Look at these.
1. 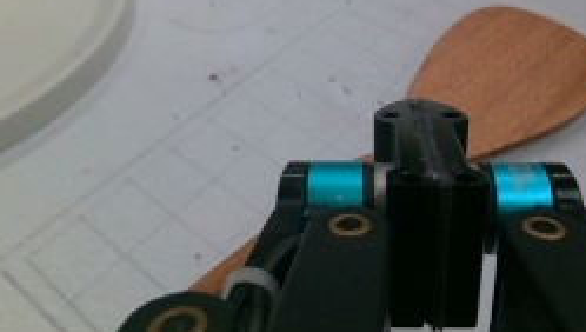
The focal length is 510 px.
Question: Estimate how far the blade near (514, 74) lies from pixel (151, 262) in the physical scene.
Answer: 16.7 cm

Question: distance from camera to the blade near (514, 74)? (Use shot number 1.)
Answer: 21.8 cm

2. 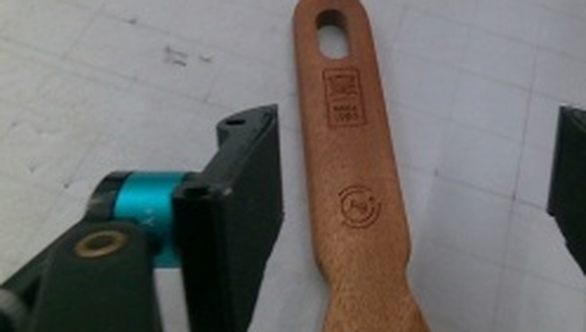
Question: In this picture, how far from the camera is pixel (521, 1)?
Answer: 17.3 cm

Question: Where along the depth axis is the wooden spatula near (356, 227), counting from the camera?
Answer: 13.2 cm

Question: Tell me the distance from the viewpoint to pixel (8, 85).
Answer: 16.4 cm

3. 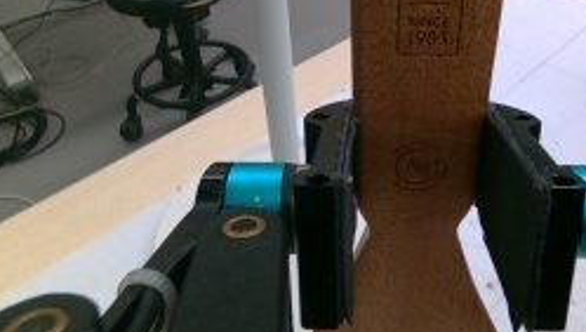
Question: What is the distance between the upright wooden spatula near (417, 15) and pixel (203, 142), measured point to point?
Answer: 43.7 cm

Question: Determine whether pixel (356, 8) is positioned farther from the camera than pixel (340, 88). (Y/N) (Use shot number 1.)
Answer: Y

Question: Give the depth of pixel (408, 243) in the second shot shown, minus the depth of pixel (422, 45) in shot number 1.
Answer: -11.1 cm

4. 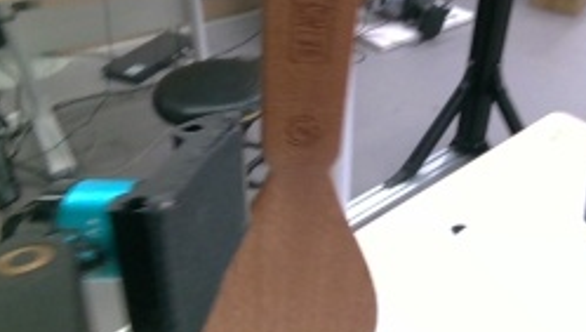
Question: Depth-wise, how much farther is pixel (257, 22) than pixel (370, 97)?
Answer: 63.1 cm

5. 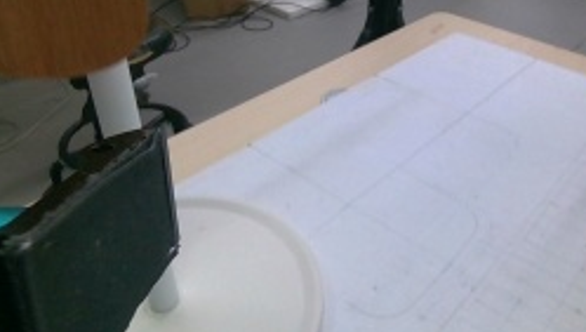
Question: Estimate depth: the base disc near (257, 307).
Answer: 35.3 cm

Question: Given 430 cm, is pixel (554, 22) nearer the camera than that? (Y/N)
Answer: Y

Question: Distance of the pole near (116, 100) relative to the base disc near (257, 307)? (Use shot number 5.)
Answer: 16.8 cm

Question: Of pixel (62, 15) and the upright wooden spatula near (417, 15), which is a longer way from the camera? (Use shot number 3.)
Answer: pixel (62, 15)

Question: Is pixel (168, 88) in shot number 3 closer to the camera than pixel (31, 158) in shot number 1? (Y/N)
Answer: N

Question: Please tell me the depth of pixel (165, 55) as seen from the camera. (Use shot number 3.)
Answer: 140.5 cm

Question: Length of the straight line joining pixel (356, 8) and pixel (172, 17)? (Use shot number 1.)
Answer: 9.4 cm

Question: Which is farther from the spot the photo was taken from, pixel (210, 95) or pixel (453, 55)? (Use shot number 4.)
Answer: pixel (453, 55)

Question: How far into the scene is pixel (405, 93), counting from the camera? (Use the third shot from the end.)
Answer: 8.9 cm

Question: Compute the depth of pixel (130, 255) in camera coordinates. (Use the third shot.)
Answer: 41.4 cm

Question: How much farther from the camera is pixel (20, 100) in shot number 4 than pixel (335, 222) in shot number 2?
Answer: 192.5 cm

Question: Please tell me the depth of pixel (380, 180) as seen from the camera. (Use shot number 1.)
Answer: 7.3 cm

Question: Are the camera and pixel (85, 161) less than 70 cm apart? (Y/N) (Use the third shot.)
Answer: N

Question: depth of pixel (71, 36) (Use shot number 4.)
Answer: 182.1 cm

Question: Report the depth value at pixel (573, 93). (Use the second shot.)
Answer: 15.6 cm

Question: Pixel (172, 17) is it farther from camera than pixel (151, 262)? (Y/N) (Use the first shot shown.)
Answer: Y

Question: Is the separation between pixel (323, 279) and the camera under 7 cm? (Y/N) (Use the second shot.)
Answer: N

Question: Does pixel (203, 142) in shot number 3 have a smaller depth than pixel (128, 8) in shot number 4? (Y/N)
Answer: Y

